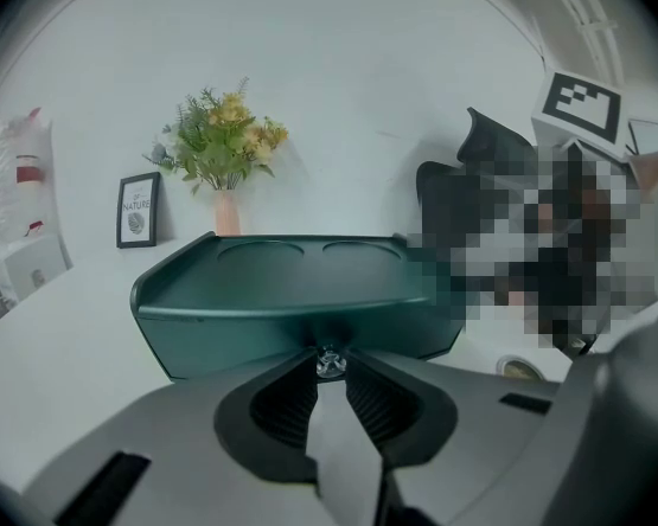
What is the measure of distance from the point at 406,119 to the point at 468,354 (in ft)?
1.977

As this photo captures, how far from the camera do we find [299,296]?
103 millimetres

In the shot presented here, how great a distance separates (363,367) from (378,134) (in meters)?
0.558

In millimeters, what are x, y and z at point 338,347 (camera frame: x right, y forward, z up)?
(7, 117, -59)

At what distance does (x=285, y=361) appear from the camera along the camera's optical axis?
85mm

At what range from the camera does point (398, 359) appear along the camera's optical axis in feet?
0.282

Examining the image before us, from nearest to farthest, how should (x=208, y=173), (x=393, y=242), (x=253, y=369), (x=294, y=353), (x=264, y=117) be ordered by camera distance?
(x=253, y=369)
(x=294, y=353)
(x=393, y=242)
(x=208, y=173)
(x=264, y=117)

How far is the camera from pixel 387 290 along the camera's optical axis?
0.395ft

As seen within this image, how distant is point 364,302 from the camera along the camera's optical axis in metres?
0.101

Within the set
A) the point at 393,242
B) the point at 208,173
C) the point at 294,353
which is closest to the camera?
the point at 294,353

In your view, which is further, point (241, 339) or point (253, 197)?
point (253, 197)

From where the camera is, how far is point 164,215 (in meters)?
0.386

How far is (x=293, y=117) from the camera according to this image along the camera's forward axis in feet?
1.231

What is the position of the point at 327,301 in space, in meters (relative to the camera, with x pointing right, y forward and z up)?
(-0.001, 0.101, -0.022)

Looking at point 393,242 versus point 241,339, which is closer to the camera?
point 241,339

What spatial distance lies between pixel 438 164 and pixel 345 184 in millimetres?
289

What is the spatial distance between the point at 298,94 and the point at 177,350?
1.835 ft

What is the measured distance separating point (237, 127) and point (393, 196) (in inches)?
17.50

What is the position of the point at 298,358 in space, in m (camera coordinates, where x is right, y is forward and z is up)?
(-0.017, 0.091, -0.053)

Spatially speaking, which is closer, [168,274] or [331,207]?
[168,274]

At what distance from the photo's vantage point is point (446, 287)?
0.436 feet

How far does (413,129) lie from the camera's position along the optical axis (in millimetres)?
439

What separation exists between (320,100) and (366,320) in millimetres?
534
